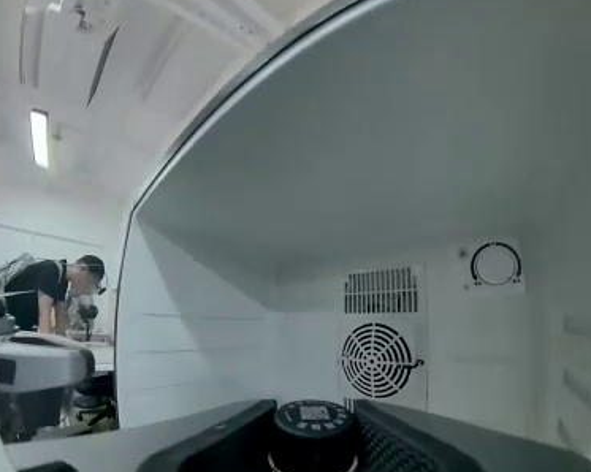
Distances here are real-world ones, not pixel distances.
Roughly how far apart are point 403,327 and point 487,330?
83mm

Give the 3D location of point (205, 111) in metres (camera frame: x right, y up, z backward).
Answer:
(-0.060, 0.084, -0.152)

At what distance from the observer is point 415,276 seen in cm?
22.7

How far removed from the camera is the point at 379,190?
0.168 meters

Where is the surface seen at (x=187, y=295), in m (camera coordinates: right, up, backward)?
(-0.131, -0.068, -0.271)

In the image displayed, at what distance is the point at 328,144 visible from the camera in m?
0.136

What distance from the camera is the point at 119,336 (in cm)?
20.7

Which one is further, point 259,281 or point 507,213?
point 259,281

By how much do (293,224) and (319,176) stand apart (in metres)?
0.078

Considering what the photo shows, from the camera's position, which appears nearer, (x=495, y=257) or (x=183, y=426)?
(x=183, y=426)

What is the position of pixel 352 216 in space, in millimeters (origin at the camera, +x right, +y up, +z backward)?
(50, 18, -207)

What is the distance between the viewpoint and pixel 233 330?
303mm

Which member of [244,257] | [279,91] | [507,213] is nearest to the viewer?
[279,91]

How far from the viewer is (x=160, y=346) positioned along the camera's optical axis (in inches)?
9.10

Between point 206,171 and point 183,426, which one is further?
point 206,171

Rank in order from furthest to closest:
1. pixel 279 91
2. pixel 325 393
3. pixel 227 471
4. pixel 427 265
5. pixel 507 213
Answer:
pixel 325 393, pixel 427 265, pixel 507 213, pixel 279 91, pixel 227 471

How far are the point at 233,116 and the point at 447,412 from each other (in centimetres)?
29.2

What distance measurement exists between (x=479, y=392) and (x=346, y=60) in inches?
10.32

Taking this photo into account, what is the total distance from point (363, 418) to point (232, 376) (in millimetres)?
264

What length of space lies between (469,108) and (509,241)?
6.08 inches

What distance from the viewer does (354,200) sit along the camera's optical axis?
18.4 cm

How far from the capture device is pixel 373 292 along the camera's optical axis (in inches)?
10.05

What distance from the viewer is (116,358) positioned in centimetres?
19.8
